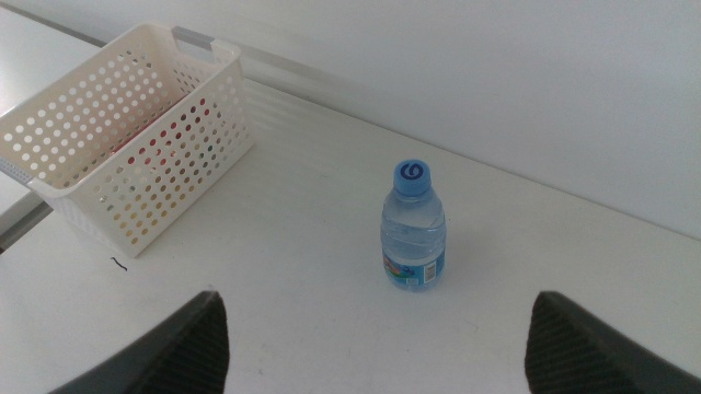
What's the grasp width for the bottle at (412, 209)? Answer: approximately 59 millimeters
